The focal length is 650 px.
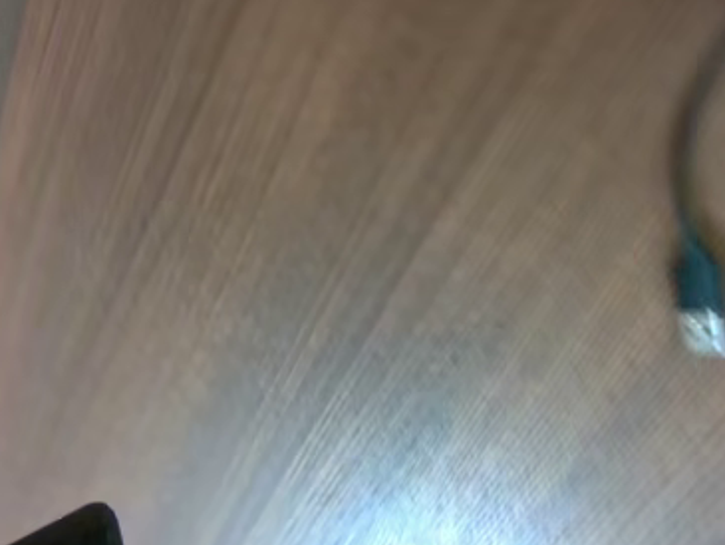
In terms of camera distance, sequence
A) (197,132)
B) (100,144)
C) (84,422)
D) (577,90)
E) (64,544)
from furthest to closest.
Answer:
(84,422), (100,144), (197,132), (577,90), (64,544)

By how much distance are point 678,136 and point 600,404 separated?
0.090m

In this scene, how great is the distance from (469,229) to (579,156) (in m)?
0.046

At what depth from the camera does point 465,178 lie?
0.227m

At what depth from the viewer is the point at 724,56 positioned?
0.178m

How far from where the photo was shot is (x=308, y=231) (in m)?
0.267

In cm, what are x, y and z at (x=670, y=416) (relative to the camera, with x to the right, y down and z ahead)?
(10.0, 4.7, 19.6)

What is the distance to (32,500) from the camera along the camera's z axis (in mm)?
398

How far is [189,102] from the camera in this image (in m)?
0.294

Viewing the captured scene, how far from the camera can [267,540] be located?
300mm

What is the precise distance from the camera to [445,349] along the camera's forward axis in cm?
23.8

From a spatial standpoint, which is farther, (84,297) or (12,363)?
(12,363)

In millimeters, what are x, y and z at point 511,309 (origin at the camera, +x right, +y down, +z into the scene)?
(53, 13, 222)

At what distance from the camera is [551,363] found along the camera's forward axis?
0.710 feet

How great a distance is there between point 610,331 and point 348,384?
0.358 feet

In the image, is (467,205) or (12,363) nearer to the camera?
(467,205)

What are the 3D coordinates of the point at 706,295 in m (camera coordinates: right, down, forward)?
(0.106, 0.007, 0.187)

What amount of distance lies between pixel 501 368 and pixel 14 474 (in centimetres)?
32.4

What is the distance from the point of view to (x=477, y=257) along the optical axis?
228 mm

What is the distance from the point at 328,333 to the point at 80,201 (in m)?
0.158

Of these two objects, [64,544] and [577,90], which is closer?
[64,544]

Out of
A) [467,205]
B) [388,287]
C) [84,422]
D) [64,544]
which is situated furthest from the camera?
[84,422]

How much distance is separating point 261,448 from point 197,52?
0.174 m
